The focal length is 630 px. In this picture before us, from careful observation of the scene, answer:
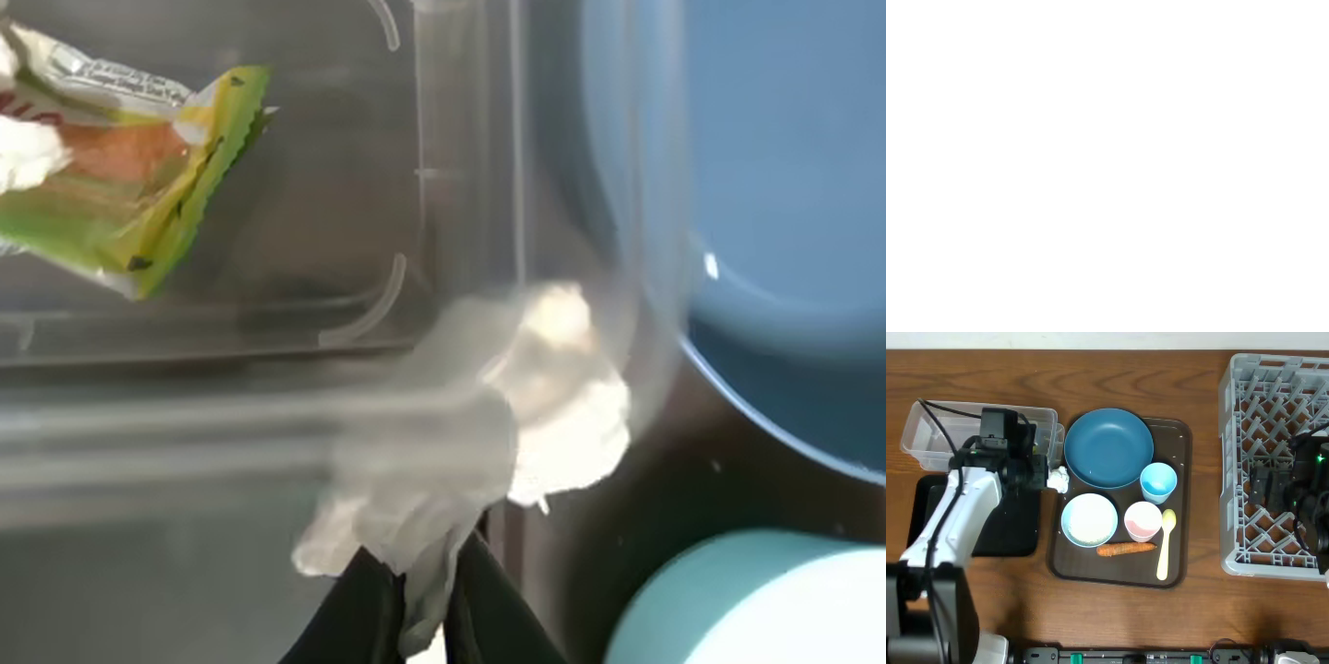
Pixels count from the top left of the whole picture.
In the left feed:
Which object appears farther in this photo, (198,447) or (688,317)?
(688,317)

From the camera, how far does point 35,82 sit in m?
0.127

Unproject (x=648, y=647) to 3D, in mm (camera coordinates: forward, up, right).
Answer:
(166, -83, 53)

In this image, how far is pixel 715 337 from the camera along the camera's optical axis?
0.180 m

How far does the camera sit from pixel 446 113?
174mm

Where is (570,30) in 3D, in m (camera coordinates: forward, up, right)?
(0.173, 0.083, 0.035)

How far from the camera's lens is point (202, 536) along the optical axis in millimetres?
166

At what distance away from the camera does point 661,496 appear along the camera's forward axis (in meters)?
0.193

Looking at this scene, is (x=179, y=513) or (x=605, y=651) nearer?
(x=179, y=513)

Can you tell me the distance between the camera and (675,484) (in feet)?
0.636

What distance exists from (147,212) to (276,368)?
0.057m

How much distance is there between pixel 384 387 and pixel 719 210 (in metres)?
0.113

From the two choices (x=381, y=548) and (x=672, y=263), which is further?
(x=672, y=263)

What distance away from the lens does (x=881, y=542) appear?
8.27 inches

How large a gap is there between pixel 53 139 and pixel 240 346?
0.223 feet

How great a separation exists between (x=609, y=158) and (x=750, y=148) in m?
0.049

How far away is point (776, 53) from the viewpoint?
19.3cm

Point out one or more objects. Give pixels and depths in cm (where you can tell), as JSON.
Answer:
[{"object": "tissue", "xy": [473, 439]}, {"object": "wrapper", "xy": [124, 167], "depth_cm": 12.6}]
